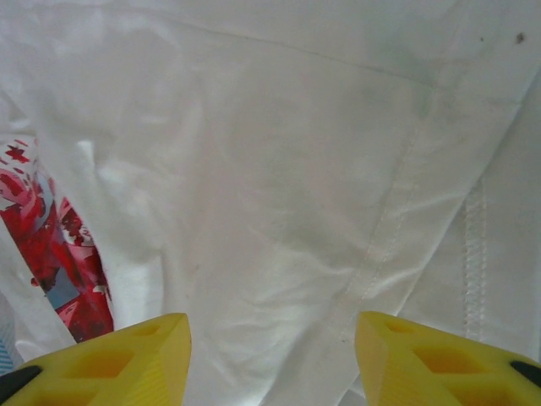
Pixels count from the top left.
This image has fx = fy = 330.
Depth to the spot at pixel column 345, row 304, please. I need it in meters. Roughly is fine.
About 0.14 m from the camera.
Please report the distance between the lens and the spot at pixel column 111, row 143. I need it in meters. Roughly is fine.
Around 0.20 m.
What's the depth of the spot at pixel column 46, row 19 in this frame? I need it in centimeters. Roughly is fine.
21 cm.
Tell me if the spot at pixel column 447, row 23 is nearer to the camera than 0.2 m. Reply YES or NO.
YES
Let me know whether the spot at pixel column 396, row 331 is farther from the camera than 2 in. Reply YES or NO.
YES
